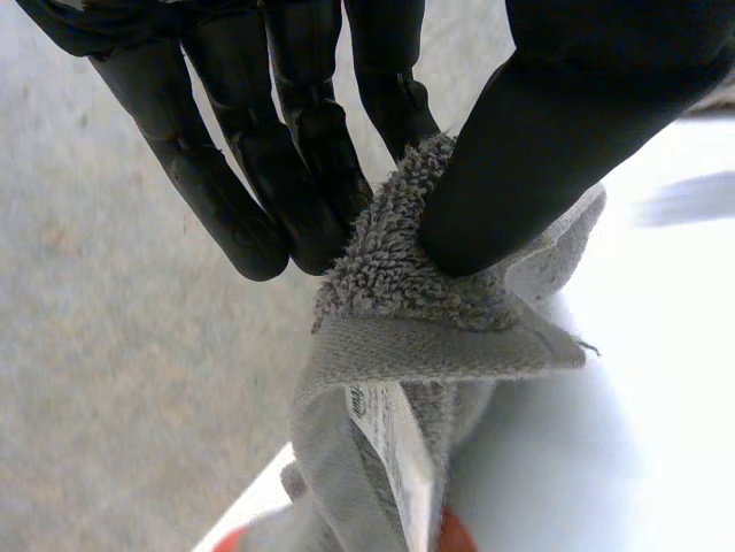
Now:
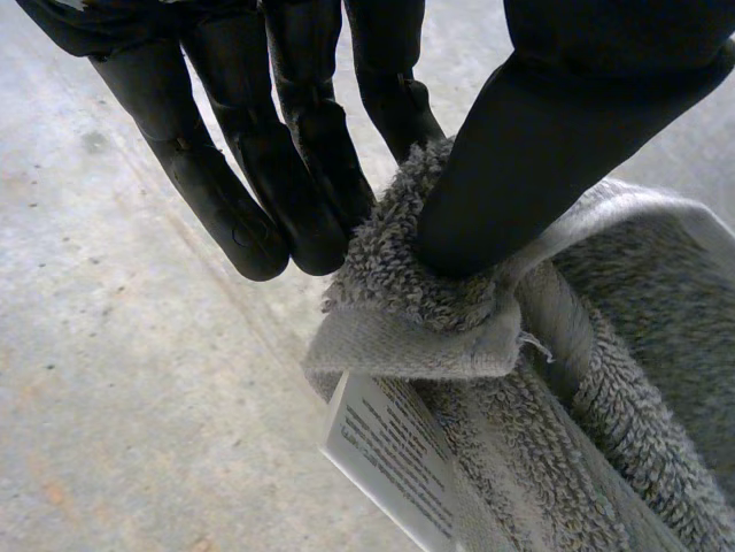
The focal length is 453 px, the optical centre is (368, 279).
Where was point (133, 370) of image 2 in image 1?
out of view
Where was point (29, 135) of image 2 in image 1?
out of view
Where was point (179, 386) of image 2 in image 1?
out of view
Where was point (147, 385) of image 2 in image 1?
out of view
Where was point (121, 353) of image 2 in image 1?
out of view
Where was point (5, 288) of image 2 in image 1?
out of view
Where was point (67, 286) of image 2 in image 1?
out of view
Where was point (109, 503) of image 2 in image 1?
out of view
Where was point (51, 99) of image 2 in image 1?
out of view
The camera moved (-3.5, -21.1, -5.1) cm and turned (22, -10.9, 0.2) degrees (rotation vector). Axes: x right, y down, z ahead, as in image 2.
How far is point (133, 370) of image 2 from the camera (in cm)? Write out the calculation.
In image 1: out of view, so can't triangulate
Depth by eye ≈ 66.9 cm
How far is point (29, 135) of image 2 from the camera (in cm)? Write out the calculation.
In image 1: out of view, so can't triangulate
Depth by eye ≈ 75.1 cm
